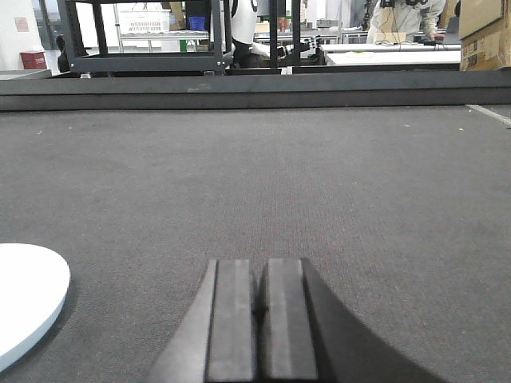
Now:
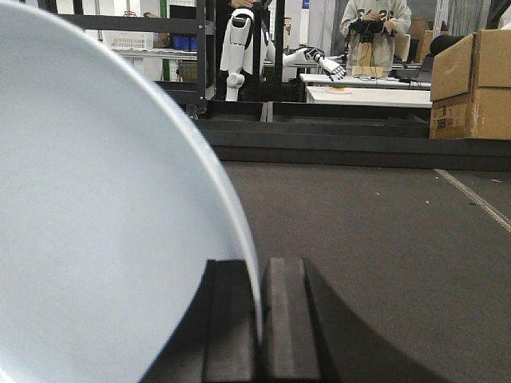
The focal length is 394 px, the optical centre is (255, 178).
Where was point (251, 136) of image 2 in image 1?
[271, 81]
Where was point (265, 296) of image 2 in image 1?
on the gripper
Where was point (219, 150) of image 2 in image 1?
[238, 98]
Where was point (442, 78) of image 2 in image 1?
[472, 11]
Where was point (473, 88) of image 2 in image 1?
[507, 12]
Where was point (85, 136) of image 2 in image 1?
out of view
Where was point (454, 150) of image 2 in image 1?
[488, 82]
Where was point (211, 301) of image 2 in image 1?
on the gripper
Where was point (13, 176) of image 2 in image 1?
out of view
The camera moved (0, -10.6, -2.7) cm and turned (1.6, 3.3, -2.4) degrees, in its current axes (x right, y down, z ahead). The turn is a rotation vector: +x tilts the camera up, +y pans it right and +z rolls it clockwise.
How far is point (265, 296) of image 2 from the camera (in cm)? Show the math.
In image 1: it moves with the camera, so can't triangulate
Depth ≈ 9.2 cm
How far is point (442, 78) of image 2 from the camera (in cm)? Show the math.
In image 1: (472, 11)
Lens distortion: small
With the camera's turn undone = (472, 11) rotated by (-1.6, -3.3, 2.4) degrees = (447, 37)
Parallax in y = 37 - 78 = -41 px
Pixels from centre = 37 - 178 = -141 px
Depth = (focal length · move down - pixels from centre · move ahead) / parallax = (394 · (-10.6) - (-141) · (-2.7)) / (-41) = (-4176.4 - 380.7) / (-41) = -4557.1 / (-41) = 111.1 cm
